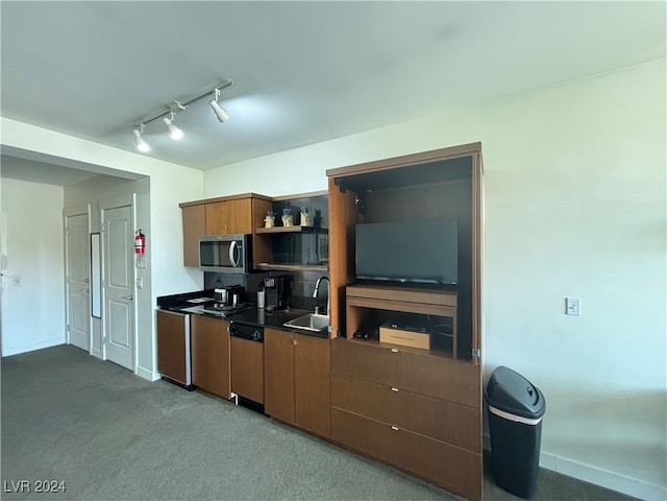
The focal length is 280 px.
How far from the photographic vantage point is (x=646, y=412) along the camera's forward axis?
168cm

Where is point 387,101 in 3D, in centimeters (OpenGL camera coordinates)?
(40, 111, -209)

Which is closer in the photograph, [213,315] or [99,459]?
[99,459]

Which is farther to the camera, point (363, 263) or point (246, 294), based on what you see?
point (246, 294)

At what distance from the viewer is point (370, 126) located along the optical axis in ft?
8.30

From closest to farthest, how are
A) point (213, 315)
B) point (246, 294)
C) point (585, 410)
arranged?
point (585, 410) → point (213, 315) → point (246, 294)

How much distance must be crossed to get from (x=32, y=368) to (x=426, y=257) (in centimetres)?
505

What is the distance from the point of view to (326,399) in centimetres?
212

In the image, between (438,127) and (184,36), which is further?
(438,127)

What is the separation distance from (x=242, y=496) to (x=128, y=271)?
2.99m

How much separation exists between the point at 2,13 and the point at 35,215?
14.5ft

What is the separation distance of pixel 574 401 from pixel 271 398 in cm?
223

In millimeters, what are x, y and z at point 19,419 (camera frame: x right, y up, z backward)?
(-2844, -1523, -2523)

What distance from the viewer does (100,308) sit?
3.97 metres

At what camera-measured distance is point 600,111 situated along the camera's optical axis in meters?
1.77

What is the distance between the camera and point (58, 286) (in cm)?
458

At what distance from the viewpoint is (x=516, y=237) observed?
2.01 meters

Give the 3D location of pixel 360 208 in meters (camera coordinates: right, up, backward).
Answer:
(0.23, 0.37, -2.41)

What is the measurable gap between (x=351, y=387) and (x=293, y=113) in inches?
85.2

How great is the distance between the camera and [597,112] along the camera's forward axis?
1.78 m

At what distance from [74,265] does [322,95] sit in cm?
492

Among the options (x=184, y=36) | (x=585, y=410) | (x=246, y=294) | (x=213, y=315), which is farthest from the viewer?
(x=246, y=294)

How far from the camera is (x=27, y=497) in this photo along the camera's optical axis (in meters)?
1.72
